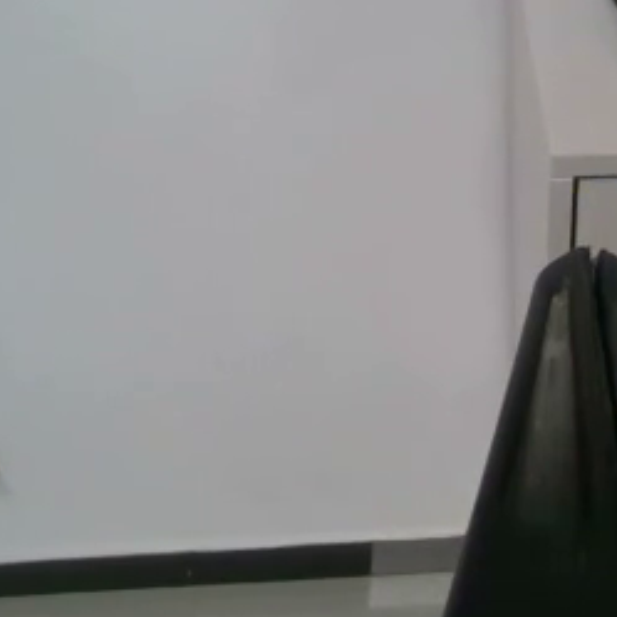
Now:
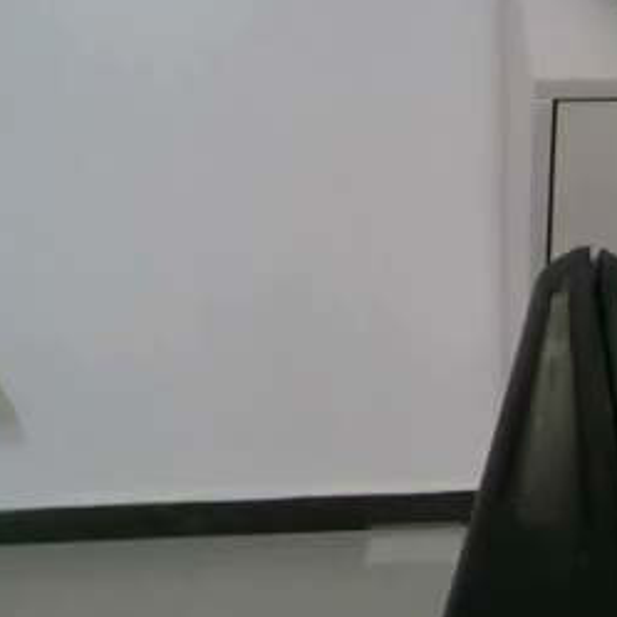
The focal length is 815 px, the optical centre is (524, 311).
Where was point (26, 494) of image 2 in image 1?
[9, 547]
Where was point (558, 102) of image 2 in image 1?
[580, 180]
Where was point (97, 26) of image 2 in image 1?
[65, 65]
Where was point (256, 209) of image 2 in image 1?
[244, 255]
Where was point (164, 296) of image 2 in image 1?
[148, 346]
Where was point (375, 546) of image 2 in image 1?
[378, 590]
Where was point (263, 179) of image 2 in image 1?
[251, 224]
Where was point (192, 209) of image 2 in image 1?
[174, 256]
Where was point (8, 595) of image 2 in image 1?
out of view
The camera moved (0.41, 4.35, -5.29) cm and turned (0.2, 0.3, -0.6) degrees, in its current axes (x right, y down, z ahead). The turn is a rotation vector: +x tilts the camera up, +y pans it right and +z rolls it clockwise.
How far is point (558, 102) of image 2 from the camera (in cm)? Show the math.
Same point in image 1: (580, 180)
Lens distortion: small
With the camera's turn undone = (580, 180) rotated by (-0.2, -0.3, 0.6) degrees = (577, 184)
Shift in y = 184 - 102 = 82 px
Pixels from centre = 184 - 311 = -127 px
Depth = (focal length · move down - pixels from centre · move ahead) / shift = (815 · 4.35 - (-127) · (-5.29)) / 82 = (3545.25 - 671.83) / 82 = 2873.42 / 82 = 35.0 cm
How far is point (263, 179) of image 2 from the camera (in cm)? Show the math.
Same point in image 1: (251, 224)
Lens distortion: small
With the camera's turn undone = (251, 224) rotated by (-0.2, -0.3, 0.6) degrees = (247, 224)
Shift in y = 224 - 179 = 45 px
Pixels from centre = 224 - 311 = -87 px
Depth = (focal length · move down - pixels from centre · move ahead) / shift = (815 · 4.35 - (-87) · (-5.29)) / 45 = (3545.25 - 460.23) / 45 = 3085.02 / 45 = 68.6 cm
